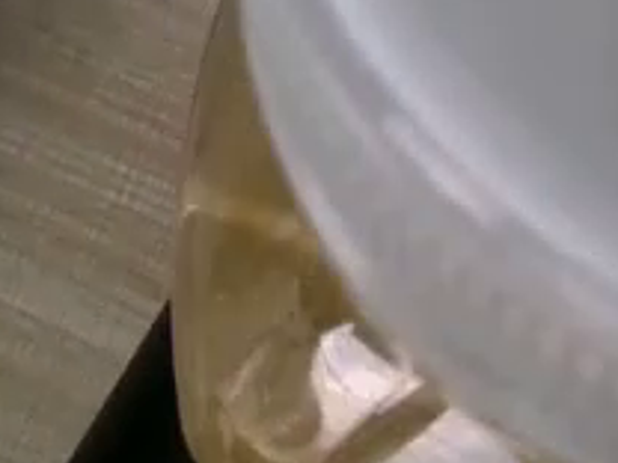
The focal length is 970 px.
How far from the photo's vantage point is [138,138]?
18.1 centimetres

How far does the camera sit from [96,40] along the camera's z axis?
182 millimetres

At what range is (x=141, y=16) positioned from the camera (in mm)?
182

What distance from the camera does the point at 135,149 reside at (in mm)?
181

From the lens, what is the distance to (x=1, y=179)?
0.18m

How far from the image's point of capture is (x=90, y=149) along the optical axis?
0.18 meters

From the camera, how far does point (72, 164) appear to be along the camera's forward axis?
18.2 cm
